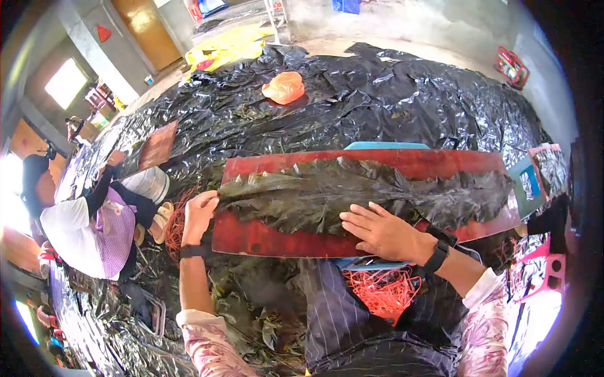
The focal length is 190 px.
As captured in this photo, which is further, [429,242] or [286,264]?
[286,264]

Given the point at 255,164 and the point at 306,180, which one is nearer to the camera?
the point at 306,180

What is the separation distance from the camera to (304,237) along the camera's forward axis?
0.386 meters

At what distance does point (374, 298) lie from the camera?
0.631 metres

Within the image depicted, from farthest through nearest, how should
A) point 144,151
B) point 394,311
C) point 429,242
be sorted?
1. point 144,151
2. point 394,311
3. point 429,242

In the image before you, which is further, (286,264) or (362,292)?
(286,264)

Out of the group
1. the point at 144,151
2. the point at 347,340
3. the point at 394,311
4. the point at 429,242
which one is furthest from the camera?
the point at 144,151

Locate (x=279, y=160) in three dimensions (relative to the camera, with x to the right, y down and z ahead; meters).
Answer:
(-0.023, -0.064, 0.472)

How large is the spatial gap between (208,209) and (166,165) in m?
1.033

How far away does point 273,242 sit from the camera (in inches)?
15.56

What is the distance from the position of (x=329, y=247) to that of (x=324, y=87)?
114.8cm

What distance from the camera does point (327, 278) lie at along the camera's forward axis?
425mm

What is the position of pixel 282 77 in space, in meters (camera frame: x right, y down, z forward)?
(-0.045, -0.718, 1.124)

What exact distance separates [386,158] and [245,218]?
0.364 meters

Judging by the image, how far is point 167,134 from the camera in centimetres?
78.5

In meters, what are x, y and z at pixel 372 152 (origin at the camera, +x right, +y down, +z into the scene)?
(0.205, -0.083, 0.442)

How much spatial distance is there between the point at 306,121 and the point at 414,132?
669mm

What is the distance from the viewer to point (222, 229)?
1.400ft

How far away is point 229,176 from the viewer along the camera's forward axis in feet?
1.609

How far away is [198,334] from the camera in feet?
0.763

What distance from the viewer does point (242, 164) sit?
0.495 m

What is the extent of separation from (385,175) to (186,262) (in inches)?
18.28

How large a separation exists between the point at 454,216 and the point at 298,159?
1.363ft
